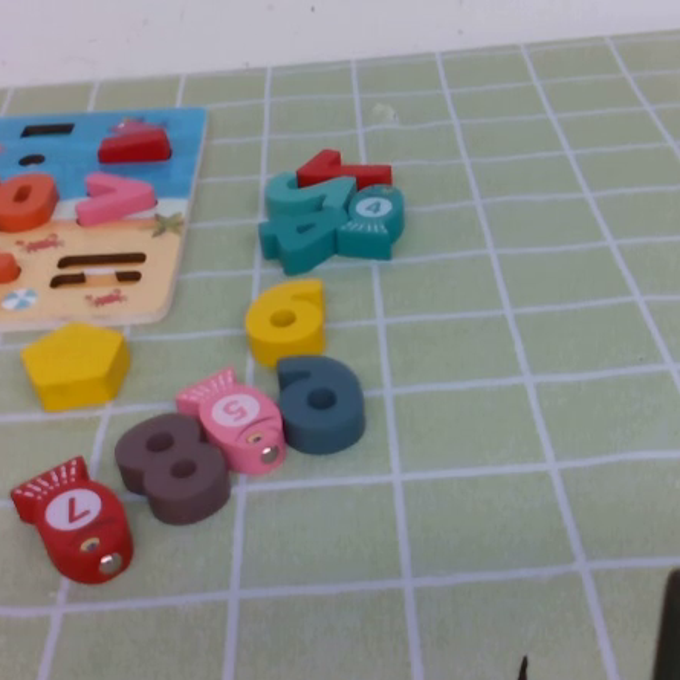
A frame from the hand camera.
[request] From the camera's view, which of right or left makes the statement 'the yellow hexagon block near <78, 365> lies to the ___ of the pink fish near <237, 416>' untrue?
1: right
2: left
[reply] 1
[request] Counting items across the picture from one side, which side, right or left, should you count from for the yellow hexagon block near <78, 365> to be counted before the pink fish near <237, 416>?
1: left
2: right
[reply] 1
[request] Is the board near <103, 274> more or less of a hazard to an arm working on the left side of the view than to one on the right?
1: less
2: more
[reply] 2
